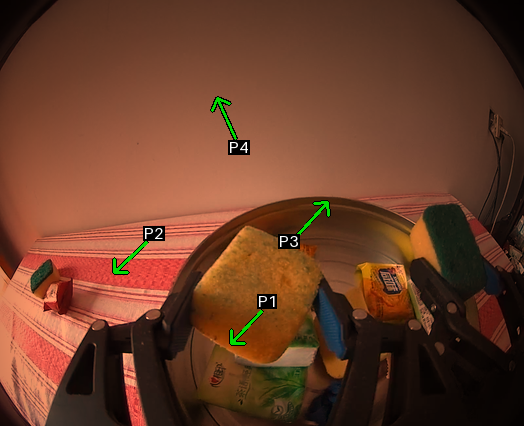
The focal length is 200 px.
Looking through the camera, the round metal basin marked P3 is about 21.9 cm away.
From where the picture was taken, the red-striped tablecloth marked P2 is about 22.9 cm away.
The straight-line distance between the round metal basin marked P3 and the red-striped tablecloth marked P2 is 29.9 cm.
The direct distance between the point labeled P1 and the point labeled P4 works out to 27.0 cm.
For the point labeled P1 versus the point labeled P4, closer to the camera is the point labeled P1.
